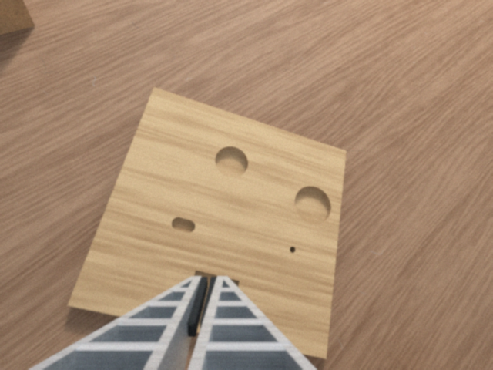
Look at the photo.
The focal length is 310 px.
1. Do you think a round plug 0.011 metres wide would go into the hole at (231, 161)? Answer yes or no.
Yes
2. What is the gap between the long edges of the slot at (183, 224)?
Approx. 0.008 metres
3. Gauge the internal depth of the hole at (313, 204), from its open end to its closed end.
Approx. 0.005 metres
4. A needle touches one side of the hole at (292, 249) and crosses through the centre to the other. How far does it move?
Approx. 0.004 metres
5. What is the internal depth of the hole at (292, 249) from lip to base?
Approx. 0.006 metres
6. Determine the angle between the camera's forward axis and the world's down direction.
Approx. 24 degrees
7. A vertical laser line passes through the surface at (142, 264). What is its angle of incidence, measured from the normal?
Approx. 0 degrees
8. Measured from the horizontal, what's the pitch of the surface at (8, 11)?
Approx. 90 degrees
